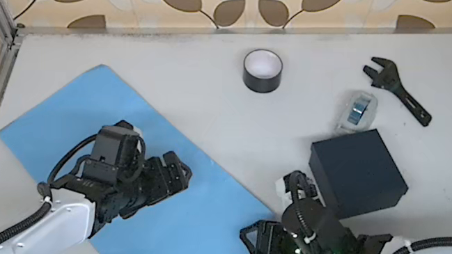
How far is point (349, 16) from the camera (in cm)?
123.2
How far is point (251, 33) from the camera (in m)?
1.251
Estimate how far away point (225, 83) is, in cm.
113.5
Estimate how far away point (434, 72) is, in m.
1.146
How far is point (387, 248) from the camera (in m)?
0.642
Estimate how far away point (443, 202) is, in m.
0.952
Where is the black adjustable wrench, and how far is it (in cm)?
(388, 77), 112.7 cm
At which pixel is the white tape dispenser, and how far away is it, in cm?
(358, 113), 102.1 cm
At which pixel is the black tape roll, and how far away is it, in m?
(262, 67), 1.145 m
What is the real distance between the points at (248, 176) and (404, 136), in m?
0.337
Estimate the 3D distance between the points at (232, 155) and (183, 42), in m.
0.333
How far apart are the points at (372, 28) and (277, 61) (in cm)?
29.7
